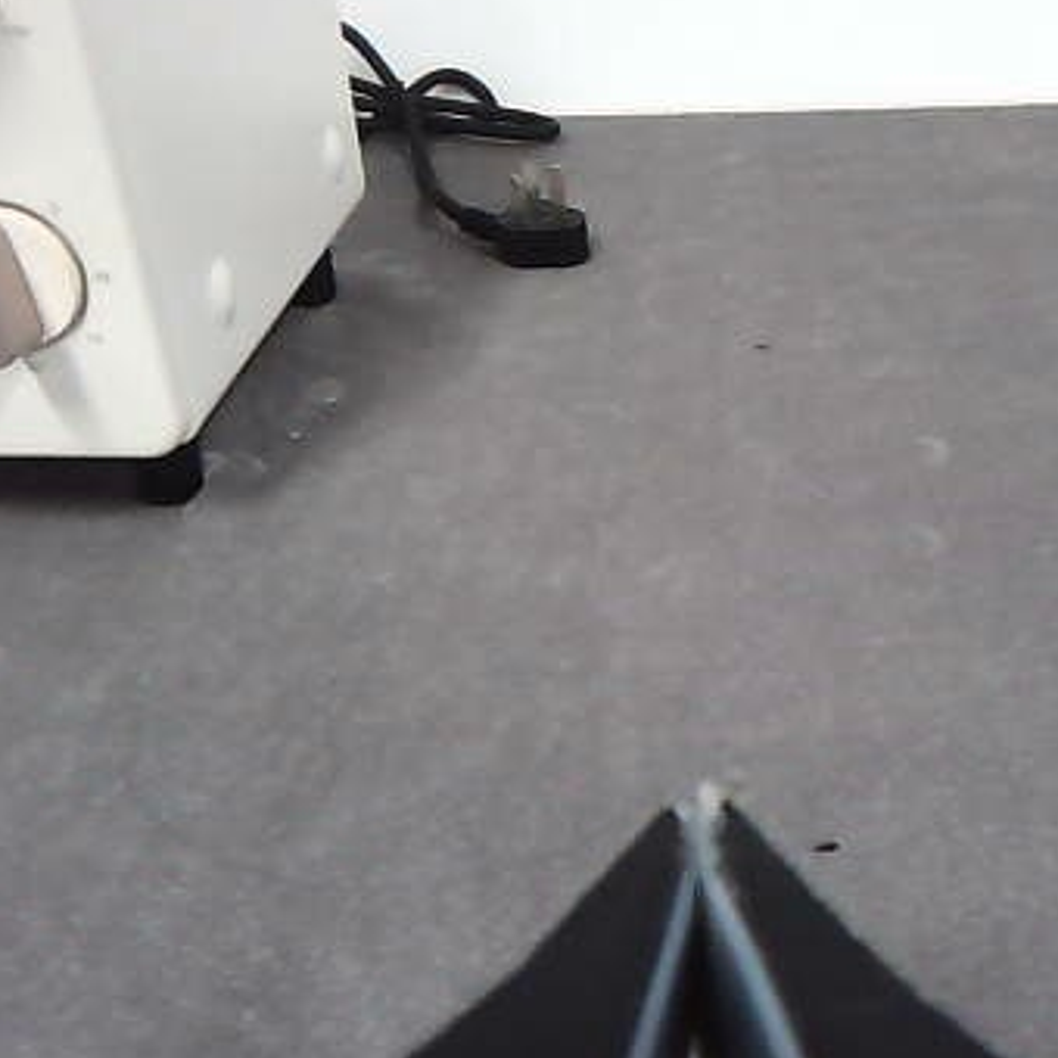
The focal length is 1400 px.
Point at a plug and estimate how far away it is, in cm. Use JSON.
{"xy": [543, 231], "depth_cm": 55.0}
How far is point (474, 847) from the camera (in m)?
0.291
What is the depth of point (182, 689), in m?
0.335
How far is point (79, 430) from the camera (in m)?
0.367
